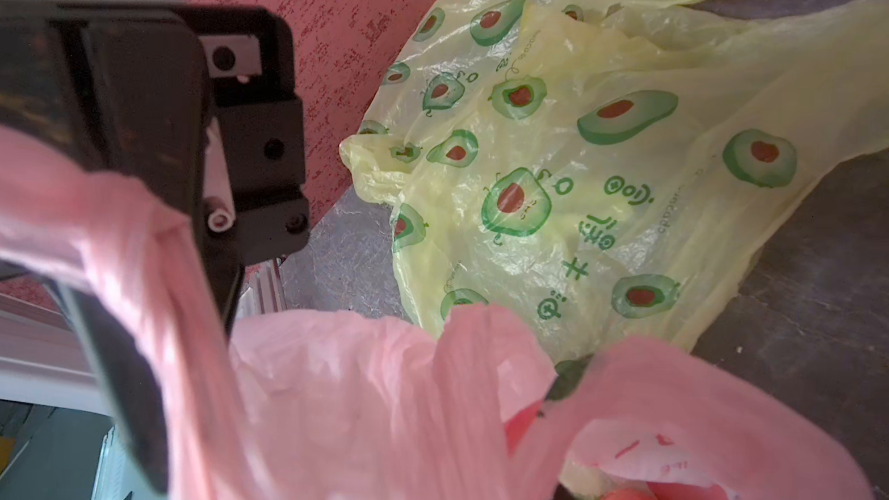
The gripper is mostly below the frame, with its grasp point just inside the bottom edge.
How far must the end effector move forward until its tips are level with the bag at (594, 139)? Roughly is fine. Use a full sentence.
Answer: The bag at (594, 139) lies ahead of the gripper tips, along the gripper axis, by 26 centimeters.
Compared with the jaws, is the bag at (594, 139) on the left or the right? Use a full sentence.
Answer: Relative to the gripper, the bag at (594, 139) is on the right.
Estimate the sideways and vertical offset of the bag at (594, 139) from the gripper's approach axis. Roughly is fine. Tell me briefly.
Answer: Move the gripper 16 centimeters right and 4 centimeters up.
